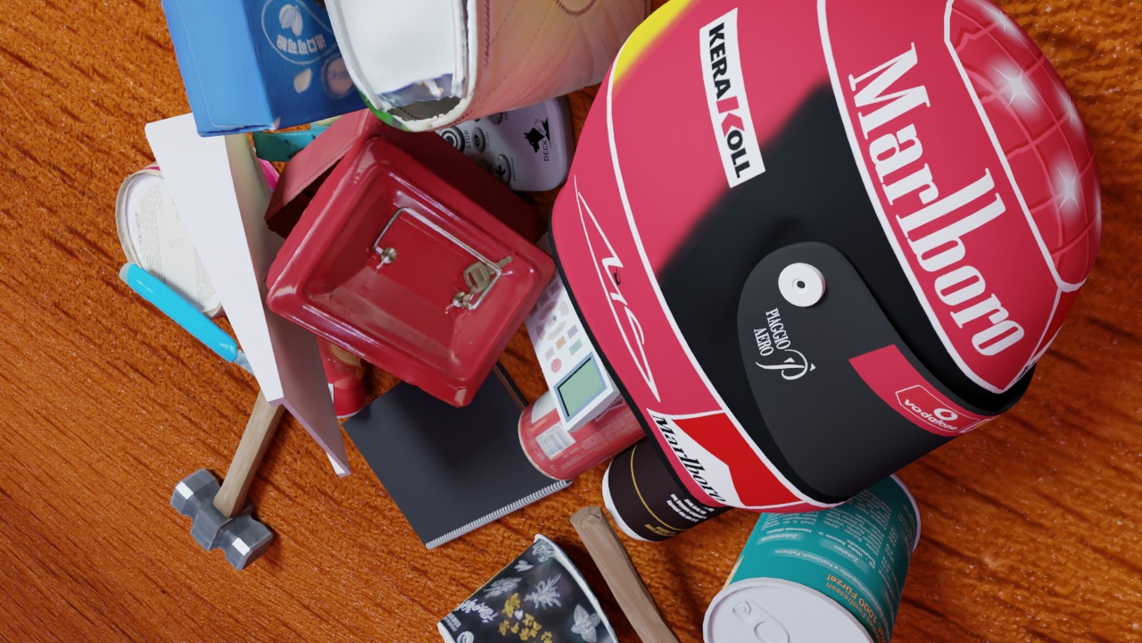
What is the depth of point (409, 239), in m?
0.489
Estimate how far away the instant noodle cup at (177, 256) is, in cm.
73.4
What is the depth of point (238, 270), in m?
0.548
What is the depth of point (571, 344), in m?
0.555
